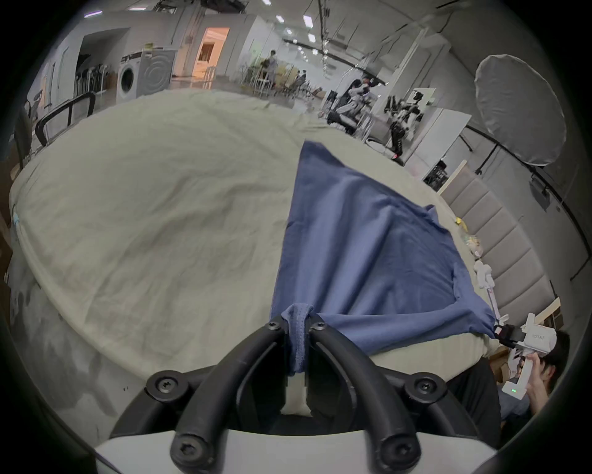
The range from the camera to the spot at pixel (312, 285) is 16.6 cm.
Between the spot at pixel (339, 316) and the spot at pixel (231, 124), the greater distance from the camera belongs to the spot at pixel (231, 124).
Looking at the spot at pixel (380, 147) and the spot at pixel (179, 255), what sits nearer the lens is the spot at pixel (179, 255).
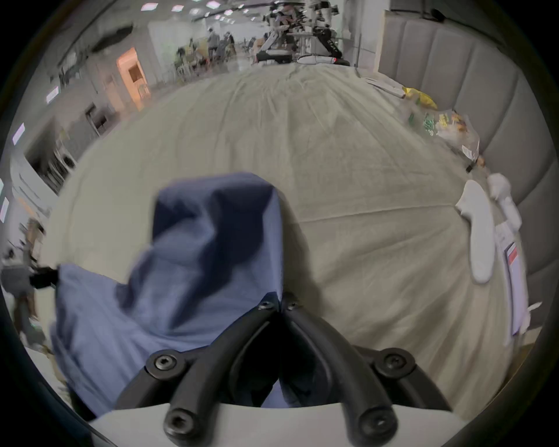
The range from the camera to the spot at pixel (415, 233) is 12.3 cm.
Between the spot at pixel (233, 158) and the spot at pixel (206, 262), the greater distance from the camera belongs to the spot at pixel (233, 158).
Looking at the spot at pixel (237, 228) and the spot at pixel (327, 178), what sits nearer the lens is the spot at pixel (237, 228).
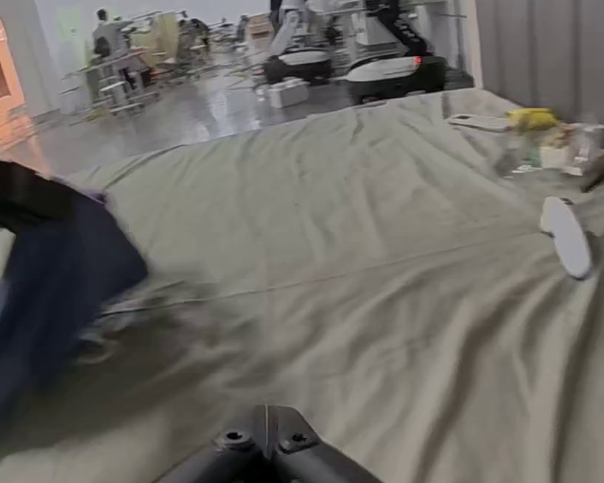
The range from the camera to the spot at pixel (356, 325) is 43.0 cm.
Between the spot at pixel (589, 247) and the spot at pixel (108, 152), the greater distance from the camera belongs to the spot at pixel (108, 152).
Looking at the spot at pixel (486, 464) and the spot at pixel (423, 277), what sits nearer the lens is the spot at pixel (486, 464).
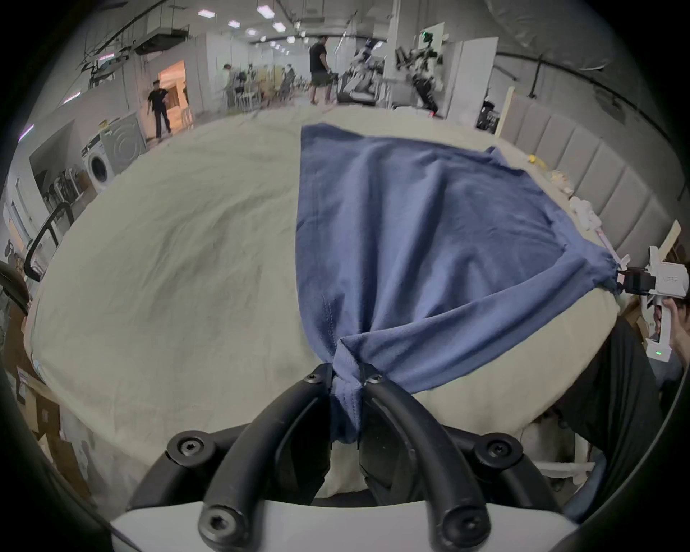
The range from the camera to the spot at pixel (221, 247) is 16.0 cm.
Between the spot at pixel (288, 397) and the spot at pixel (457, 196), the greater distance from the camera belongs to the spot at pixel (457, 196).
Looking at the spot at pixel (350, 398) and the spot at pixel (472, 134), what sits nearer the lens is the spot at pixel (350, 398).
